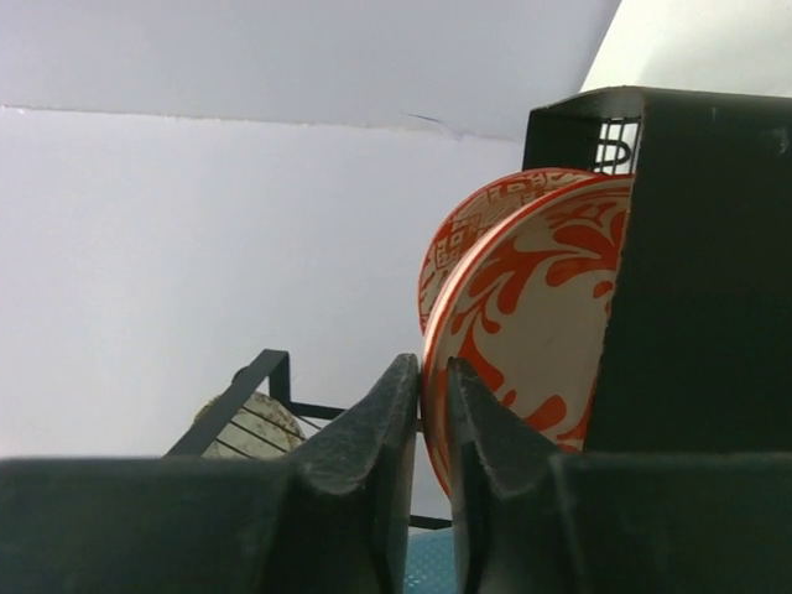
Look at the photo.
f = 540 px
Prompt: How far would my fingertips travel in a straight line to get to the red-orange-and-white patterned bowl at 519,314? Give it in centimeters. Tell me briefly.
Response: About 3.1 cm from the red-orange-and-white patterned bowl at 519,314.

